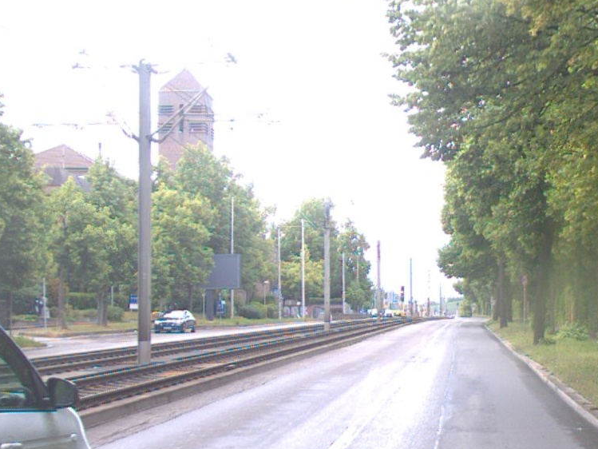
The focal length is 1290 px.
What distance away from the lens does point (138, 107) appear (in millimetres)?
33476

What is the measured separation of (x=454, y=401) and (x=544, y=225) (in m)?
24.5

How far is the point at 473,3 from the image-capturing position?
766 inches

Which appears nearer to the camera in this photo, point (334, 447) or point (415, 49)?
point (334, 447)

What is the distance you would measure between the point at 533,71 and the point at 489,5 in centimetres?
128

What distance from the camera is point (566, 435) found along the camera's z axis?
14975 mm

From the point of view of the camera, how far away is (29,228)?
177ft

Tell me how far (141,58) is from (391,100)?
42.8 feet

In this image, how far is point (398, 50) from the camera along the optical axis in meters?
22.3

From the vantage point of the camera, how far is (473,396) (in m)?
21.5

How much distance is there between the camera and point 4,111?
53.2 metres

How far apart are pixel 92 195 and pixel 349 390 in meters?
61.7

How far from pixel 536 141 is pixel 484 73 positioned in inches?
197

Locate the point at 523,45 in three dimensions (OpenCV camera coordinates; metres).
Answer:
(3.45, -2.65, 19.79)

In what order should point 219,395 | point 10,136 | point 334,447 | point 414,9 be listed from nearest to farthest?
point 334,447 → point 219,395 → point 414,9 → point 10,136

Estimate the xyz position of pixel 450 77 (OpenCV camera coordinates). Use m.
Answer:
(2.59, -2.40, 22.12)

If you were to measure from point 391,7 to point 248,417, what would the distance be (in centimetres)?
830

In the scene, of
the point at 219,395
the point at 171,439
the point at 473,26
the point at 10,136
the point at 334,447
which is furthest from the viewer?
the point at 10,136

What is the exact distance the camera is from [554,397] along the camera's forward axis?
20997 mm

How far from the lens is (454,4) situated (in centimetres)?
1990

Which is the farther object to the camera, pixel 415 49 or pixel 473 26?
pixel 415 49

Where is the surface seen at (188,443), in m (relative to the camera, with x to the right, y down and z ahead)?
(-1.19, 2.28, 14.31)
